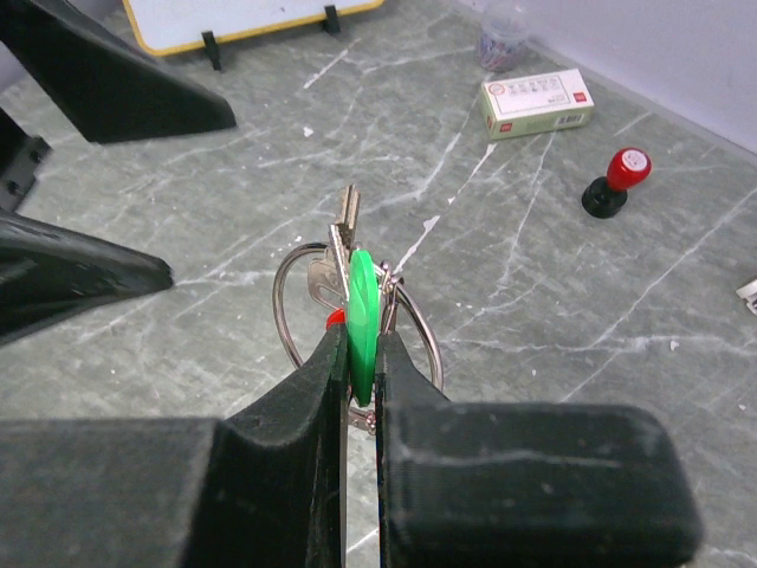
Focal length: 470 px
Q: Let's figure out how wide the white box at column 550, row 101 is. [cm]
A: 6.1 cm
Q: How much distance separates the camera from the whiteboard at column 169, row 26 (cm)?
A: 52.4 cm
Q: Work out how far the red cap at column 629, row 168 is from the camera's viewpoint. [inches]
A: 16.8 in
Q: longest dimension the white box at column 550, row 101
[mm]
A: 118 mm
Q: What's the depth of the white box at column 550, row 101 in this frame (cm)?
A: 50.1 cm
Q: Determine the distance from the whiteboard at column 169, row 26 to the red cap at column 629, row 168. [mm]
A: 516 mm
